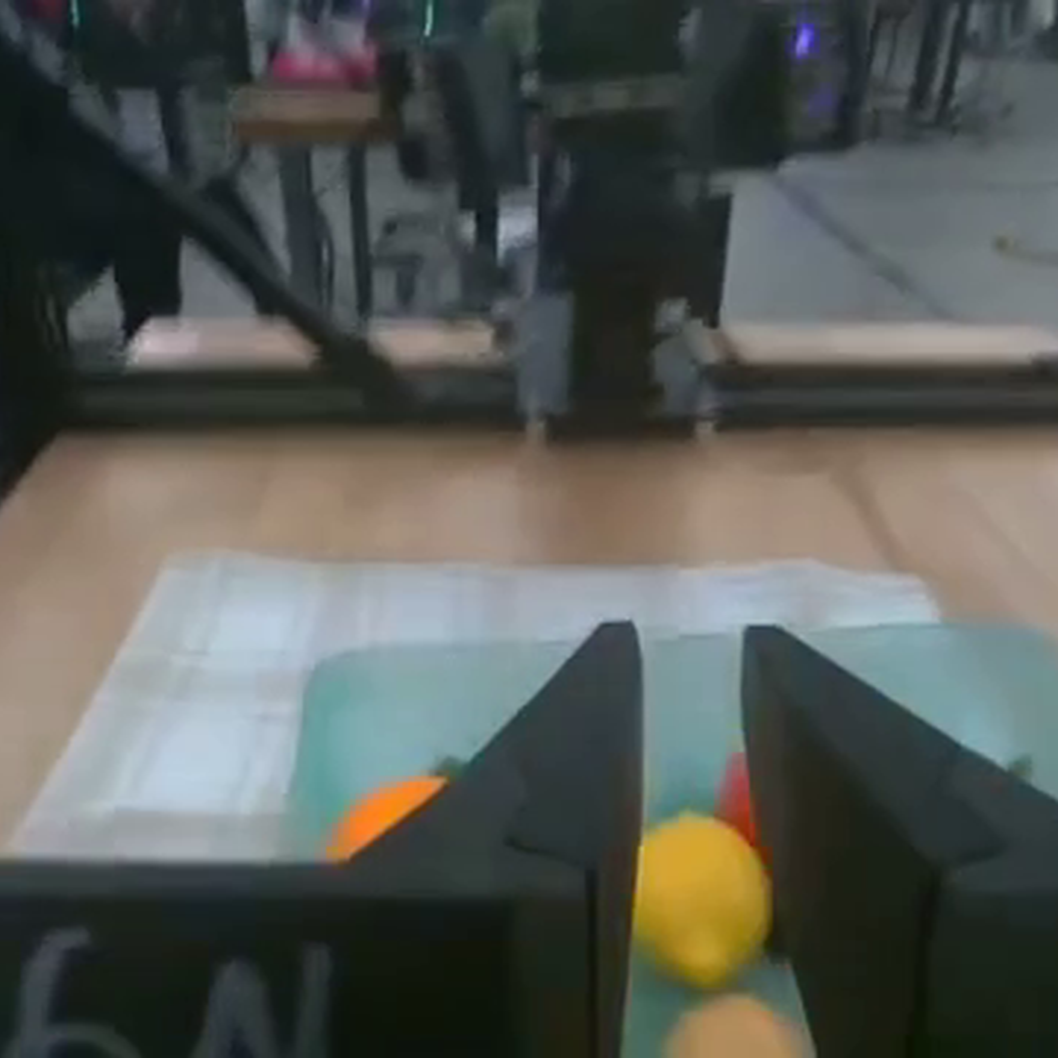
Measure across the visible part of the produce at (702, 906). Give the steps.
Physical size ≈ 4.7 cm
Edges: (695, 988), (711, 818)
Size in the image = √((711 − 695)² + (988 − 818)²) = 171 px
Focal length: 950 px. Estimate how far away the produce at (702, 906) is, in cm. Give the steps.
Distance from the camera = focal length × physical size ÷ size in the image = 950 × 4.7 ÷ 171 = 26.1 cm
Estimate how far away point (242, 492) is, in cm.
51.8
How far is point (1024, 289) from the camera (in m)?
3.59
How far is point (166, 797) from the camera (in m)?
0.34
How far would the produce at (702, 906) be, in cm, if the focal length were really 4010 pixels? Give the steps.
Distance from the camera = focal length × physical size ÷ size in the image = 4010 × 4.7 ÷ 171 = 110.2 cm
